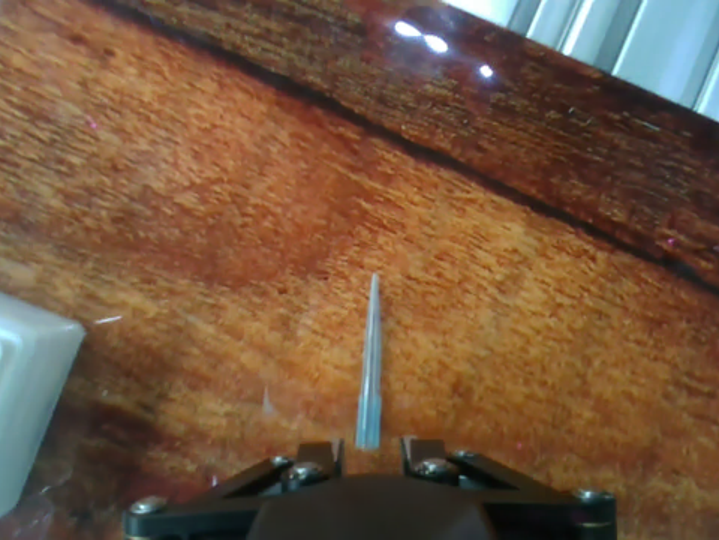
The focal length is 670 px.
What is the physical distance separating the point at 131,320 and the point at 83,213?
48 mm

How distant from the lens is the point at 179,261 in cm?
28.5

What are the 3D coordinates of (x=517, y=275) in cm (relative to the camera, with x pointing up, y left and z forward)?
(-0.2, -6.6, 28.0)

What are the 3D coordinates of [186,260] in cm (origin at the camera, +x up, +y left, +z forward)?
(0.4, 7.2, 28.5)

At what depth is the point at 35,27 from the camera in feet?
0.943

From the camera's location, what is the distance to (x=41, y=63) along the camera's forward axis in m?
0.287

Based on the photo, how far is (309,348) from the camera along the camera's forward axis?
0.927ft

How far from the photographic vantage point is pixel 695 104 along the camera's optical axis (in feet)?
0.923

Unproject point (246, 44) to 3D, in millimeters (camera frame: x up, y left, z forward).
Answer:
(94, 47, 285)

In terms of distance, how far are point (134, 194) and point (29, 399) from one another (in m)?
0.089

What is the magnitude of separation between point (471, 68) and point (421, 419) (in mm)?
148

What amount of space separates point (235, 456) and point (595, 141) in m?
0.198

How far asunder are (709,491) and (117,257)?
26.3 cm

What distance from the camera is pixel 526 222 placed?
0.920 ft

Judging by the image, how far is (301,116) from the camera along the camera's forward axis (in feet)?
0.931

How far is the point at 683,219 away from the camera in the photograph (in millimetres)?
279

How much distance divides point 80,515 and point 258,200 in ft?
0.487

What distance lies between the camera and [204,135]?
0.285 m
